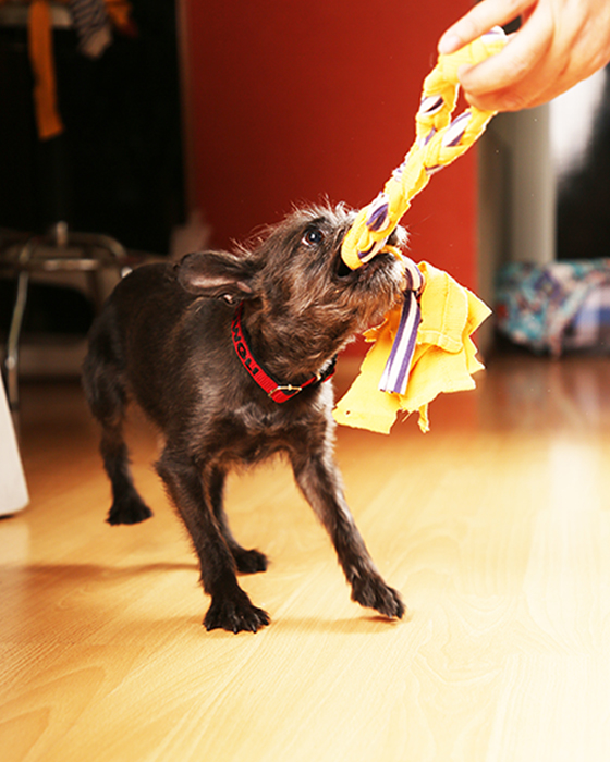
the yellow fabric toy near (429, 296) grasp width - 0.09 m
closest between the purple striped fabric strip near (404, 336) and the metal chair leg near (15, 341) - the purple striped fabric strip
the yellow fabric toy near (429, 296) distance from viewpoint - 0.77 m
